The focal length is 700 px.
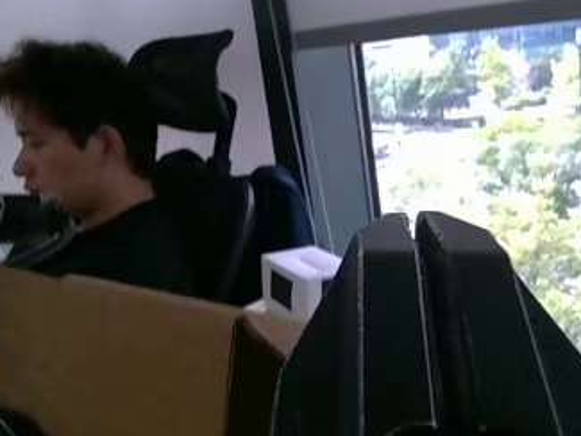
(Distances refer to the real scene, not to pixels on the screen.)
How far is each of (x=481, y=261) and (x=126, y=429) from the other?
0.117 metres

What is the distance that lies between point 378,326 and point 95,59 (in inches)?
35.95

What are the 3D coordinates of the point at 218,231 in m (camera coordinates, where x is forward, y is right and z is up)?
(0.910, -0.090, -0.019)

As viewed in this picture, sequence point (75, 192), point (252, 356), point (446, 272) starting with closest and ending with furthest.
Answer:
1. point (446, 272)
2. point (252, 356)
3. point (75, 192)

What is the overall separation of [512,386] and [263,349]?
83 millimetres

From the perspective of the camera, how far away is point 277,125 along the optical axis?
981 millimetres

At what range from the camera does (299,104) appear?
972 mm

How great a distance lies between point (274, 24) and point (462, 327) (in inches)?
34.11

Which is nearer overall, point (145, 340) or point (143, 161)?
point (145, 340)

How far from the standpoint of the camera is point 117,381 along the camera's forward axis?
17.0 cm

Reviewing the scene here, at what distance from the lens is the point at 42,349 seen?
0.191 metres

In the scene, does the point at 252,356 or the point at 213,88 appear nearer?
the point at 252,356

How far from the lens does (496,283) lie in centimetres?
7.3

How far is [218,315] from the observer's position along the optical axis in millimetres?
144

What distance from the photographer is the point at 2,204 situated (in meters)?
0.244

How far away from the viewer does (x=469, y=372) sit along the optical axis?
0.063m

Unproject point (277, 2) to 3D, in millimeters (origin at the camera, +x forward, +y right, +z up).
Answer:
(877, -15, 267)

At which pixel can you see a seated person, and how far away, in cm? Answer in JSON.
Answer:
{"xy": [79, 183], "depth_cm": 92.5}
